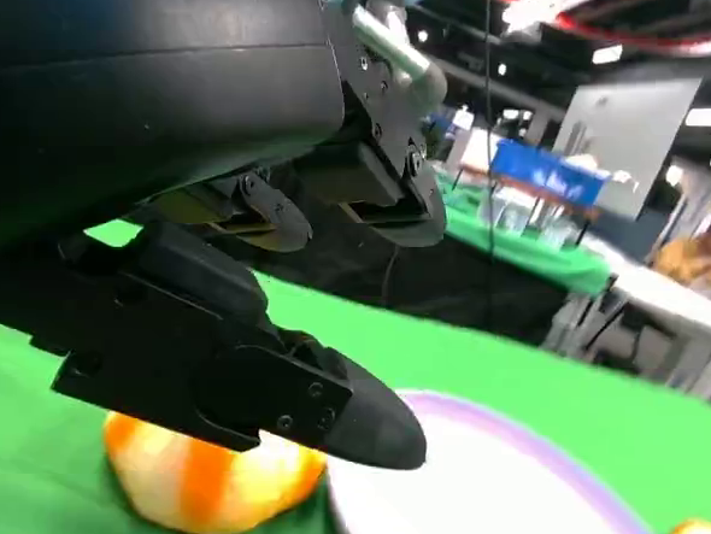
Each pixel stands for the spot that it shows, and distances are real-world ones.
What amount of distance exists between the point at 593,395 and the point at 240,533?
44.1 centimetres

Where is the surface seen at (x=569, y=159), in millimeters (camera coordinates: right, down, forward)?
(463, -234, 1024)

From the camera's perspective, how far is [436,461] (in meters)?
0.305

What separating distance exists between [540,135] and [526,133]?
0.572 feet

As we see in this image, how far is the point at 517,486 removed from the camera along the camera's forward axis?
30.8 centimetres

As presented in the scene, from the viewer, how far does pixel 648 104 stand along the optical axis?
1264 millimetres

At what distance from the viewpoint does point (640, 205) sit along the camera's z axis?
3.944 ft

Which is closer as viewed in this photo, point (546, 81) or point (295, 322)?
point (295, 322)

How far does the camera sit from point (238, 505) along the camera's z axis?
191 mm

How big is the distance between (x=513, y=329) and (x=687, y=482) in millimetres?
591

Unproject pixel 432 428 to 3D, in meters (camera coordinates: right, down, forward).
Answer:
(0.053, 0.113, 0.330)

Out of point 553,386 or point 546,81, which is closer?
point 553,386

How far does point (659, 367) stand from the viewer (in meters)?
1.195

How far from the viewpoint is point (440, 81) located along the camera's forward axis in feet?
4.886

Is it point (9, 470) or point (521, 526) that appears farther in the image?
point (521, 526)

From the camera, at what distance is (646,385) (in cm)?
62.2

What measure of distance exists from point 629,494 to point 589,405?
0.484 feet
